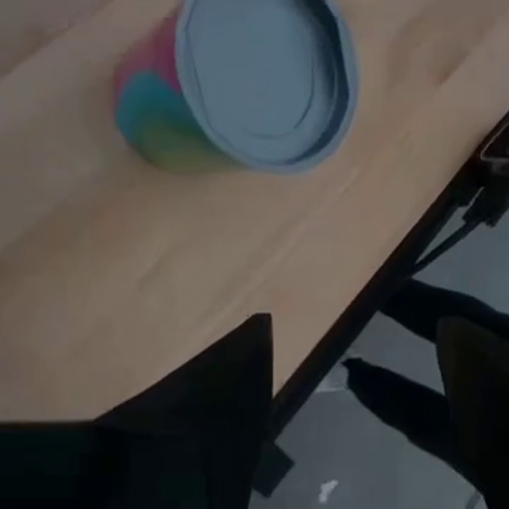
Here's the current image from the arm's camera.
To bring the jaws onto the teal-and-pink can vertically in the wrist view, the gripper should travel 0.058 m up.
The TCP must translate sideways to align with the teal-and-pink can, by 0.035 m to the left.
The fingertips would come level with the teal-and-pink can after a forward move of 0.051 m.
